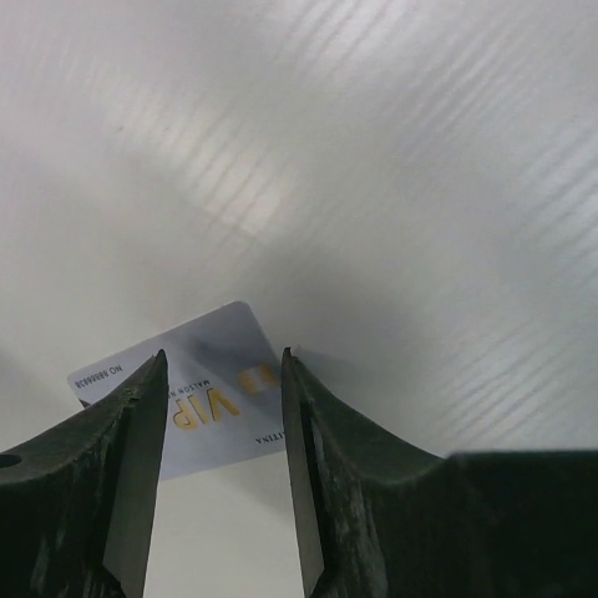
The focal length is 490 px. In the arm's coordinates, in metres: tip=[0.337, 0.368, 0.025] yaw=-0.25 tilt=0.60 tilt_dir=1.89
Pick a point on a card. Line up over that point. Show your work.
Card: at (224, 398)
Going straight down, the gripper lands at: (233, 354)
Gap right in the picture ≈ -0.004 m
Gap up in the picture ≈ -0.017 m
Picture right, in the arm's axes = (cos(yaw), sin(yaw)) = (cos(-0.25), sin(-0.25)) = (0.969, -0.247)
Picture up, in the arm's axes = (-sin(yaw), cos(yaw)) = (0.247, 0.969)
Move = gap right × picture right + gap up × picture up = -0.004 × (0.969, -0.247) + (-0.017) × (0.247, 0.969) = (-0.008, -0.015) m
Target = tip + move = (0.337, 0.368) + (-0.008, -0.015) = (0.329, 0.353) m
Distance to move = √((-0.008)² + (-0.015)²) = 0.017 m
Lined up already (within 0.02 m)? 0.017 < 0.02, so yes
